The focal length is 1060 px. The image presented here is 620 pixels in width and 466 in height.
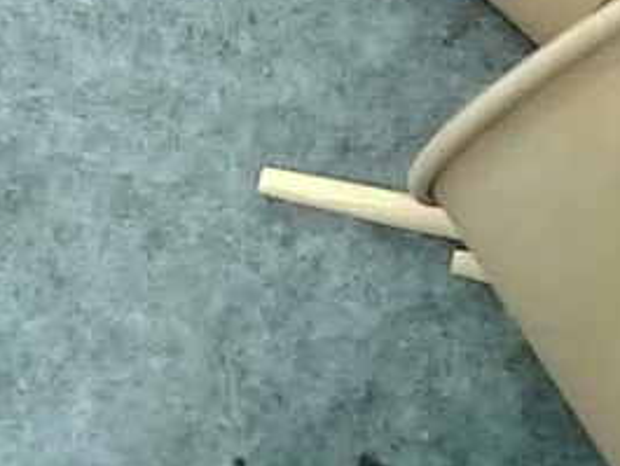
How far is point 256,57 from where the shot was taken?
0.161 metres

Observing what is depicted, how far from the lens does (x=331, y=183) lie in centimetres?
15.6

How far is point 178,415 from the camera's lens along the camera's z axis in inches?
5.90

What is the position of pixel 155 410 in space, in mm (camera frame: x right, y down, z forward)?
(-22, 25, 149)

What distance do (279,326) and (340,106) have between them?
0.114ft

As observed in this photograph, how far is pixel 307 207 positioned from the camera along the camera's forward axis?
15.8cm

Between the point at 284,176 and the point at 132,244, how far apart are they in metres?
0.024

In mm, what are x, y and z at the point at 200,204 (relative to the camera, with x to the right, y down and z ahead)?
(-16, -4, 155)

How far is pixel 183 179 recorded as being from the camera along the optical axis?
0.156m

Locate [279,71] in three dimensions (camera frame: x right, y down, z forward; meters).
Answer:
(-0.005, -0.024, 0.161)

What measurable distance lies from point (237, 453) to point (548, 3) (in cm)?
7.5

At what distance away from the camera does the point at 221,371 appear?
0.152 m

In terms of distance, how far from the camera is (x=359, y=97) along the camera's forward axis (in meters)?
0.162

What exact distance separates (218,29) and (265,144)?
0.061 feet

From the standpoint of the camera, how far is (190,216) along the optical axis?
15.5cm

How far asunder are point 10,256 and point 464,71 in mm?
73

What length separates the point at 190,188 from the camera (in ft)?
0.510

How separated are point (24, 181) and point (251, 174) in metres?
0.032
